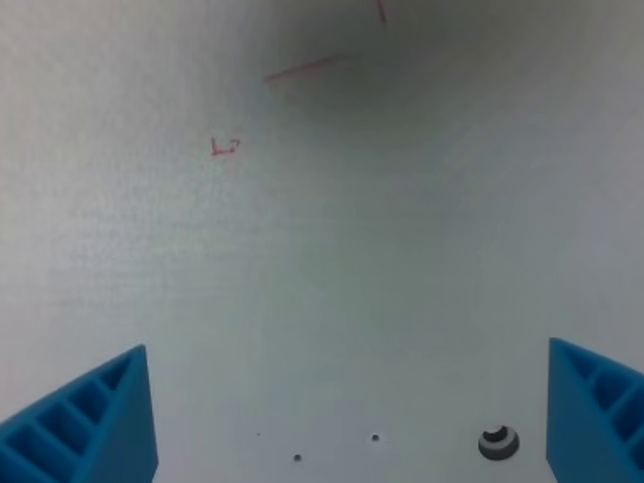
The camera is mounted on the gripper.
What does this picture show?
Two ribbed gripper fingers reach in over a mostly bare, smooth surface with a few drawn marks, some small dark spots and a small round object near the bottom edge.
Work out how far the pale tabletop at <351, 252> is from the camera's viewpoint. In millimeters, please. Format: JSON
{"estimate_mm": 416}
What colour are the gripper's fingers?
The gripper's fingers are blue.
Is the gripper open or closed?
It is open.
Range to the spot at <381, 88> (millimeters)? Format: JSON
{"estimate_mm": 391}
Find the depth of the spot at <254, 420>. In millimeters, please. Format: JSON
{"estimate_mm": 444}
